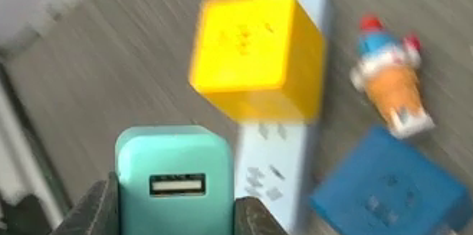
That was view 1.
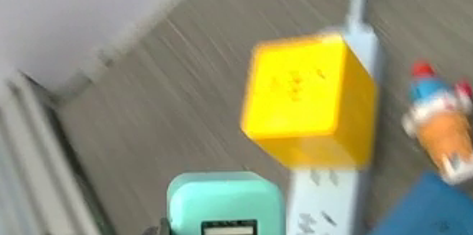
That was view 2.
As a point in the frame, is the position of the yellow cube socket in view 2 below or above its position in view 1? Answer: below
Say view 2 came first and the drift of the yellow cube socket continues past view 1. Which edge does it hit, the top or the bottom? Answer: the top
